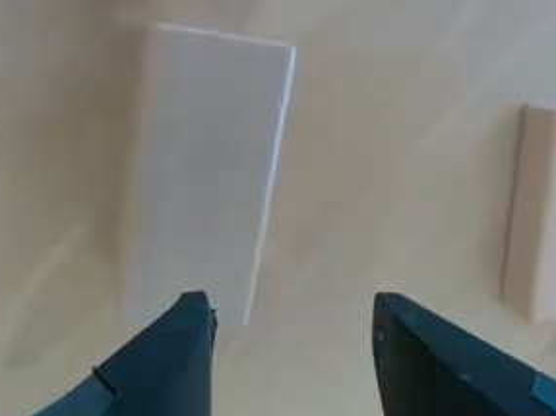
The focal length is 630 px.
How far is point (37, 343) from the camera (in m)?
0.161
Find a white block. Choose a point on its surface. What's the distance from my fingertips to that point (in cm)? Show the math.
Where the fingertips would meet: at (282, 326), depth ≈ 11.0 cm
White block: at (216, 76), depth ≈ 15.1 cm
Ahead = object depth − fingertip depth = 15.1 − 11.0 = 4.1 cm
Right of the fingertips ≈ -1.2 cm
Down from the fingertips ≈ -5.3 cm
Total distance = √(ahead² + right² + down²) = √(4.1² + (-1.2)² + (-5.3)²) = 6.8 cm
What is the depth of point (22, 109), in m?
0.142
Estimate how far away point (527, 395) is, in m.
0.068
